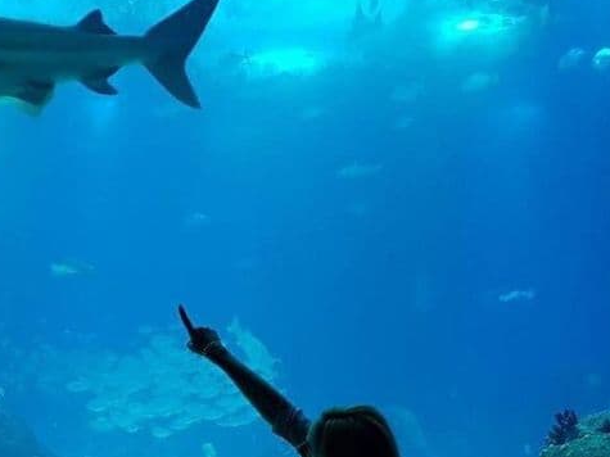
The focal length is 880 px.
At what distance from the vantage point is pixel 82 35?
193 inches

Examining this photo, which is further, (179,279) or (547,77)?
(179,279)

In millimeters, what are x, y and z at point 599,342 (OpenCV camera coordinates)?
(14944, 6030, 48015)

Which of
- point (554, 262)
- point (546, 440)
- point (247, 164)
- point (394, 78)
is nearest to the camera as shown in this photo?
point (546, 440)

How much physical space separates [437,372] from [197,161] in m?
15.2

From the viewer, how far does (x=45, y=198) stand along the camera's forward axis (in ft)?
140

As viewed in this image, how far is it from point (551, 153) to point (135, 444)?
78.3ft

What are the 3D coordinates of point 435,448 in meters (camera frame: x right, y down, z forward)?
(5.15, 8.85, 35.71)

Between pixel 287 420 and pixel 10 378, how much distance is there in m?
36.8

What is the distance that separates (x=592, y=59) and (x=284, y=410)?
3441 cm

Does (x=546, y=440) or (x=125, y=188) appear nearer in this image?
(x=546, y=440)

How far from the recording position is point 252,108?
39.1 meters

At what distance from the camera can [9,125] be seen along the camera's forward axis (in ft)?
123

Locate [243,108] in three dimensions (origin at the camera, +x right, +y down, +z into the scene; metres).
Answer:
(-2.80, -5.16, 39.07)

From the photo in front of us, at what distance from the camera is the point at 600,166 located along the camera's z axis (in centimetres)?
4380

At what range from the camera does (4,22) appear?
15.6 ft

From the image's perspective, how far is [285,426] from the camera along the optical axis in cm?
339

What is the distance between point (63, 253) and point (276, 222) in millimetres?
11117

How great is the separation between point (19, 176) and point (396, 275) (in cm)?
1873

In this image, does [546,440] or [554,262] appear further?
[554,262]

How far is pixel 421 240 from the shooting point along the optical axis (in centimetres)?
4423

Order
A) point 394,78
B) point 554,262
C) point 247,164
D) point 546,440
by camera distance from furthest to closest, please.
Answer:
point 554,262 > point 247,164 > point 394,78 > point 546,440

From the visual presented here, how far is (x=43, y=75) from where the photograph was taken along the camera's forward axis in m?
4.74
